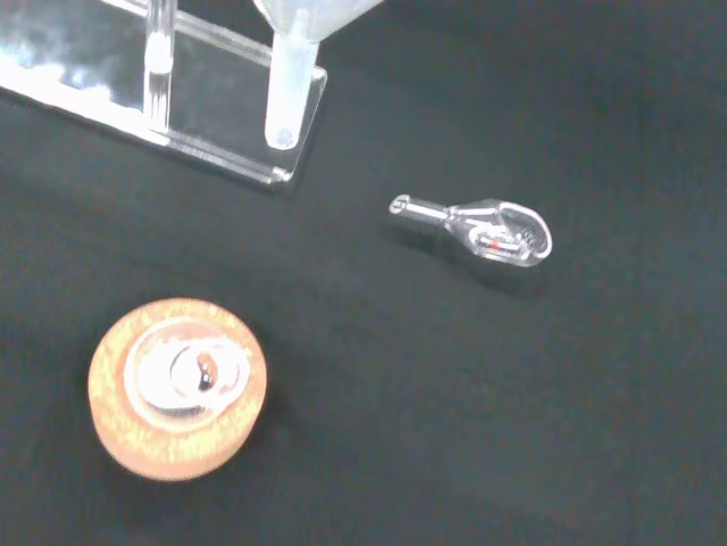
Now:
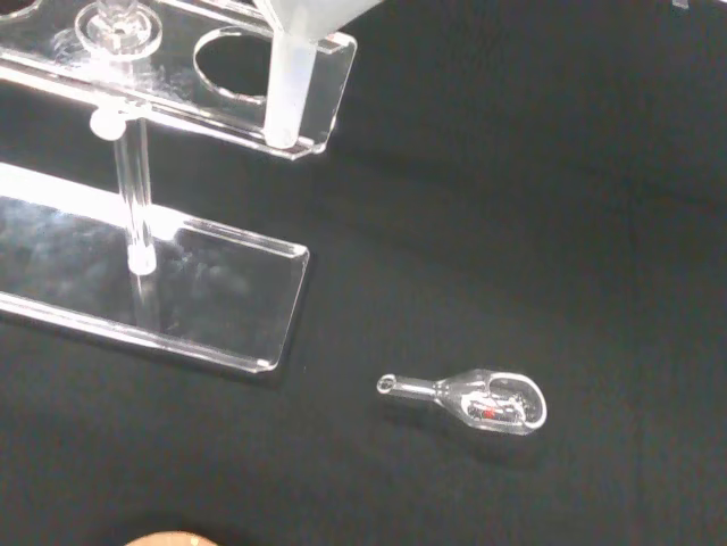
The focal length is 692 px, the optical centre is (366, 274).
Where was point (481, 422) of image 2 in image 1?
[487, 252]
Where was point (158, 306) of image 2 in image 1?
[173, 106]
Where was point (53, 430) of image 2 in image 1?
[67, 209]
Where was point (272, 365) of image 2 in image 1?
[287, 175]
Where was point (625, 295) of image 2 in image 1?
[634, 154]
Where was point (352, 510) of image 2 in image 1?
[360, 315]
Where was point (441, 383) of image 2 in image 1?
[453, 209]
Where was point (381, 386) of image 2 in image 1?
[393, 206]
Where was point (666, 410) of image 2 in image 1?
[663, 261]
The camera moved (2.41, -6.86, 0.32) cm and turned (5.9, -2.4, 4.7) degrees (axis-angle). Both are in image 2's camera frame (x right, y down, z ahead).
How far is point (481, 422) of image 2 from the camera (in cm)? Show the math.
In image 1: (487, 252)
Lens distortion: small
Corrected for the turn = (487, 252) rotated by (-5.9, 2.4, -4.7) degrees = (518, 312)
Shift in y = 312 - 422 = -110 px
Pixels from centre = 312 - 274 = 38 px
Depth = (focal length * move down - pixels from centre * move ahead) / shift = (692 * (-6.86) - 38 * 0.32) / (-110) = (-4747.12 - 12.16) / (-110) = -4759.28 / (-110) = 43.3 cm
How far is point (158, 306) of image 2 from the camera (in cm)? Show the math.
In image 1: (173, 106)
Lens distortion: small
Corrected for the turn = (173, 106) rotated by (-5.9, 2.4, -4.7) degrees = (197, 196)
Shift in y = 196 - 306 = -110 px
Pixels from centre = 196 - 274 = -78 px
Depth = (focal length * move down - pixels from centre * move ahead) / shift = (692 * (-6.86) - (-78) * 0.32) / (-110) = (-4747.12 - (-24.96)) / (-110) = -4722.16 / (-110) = 42.9 cm
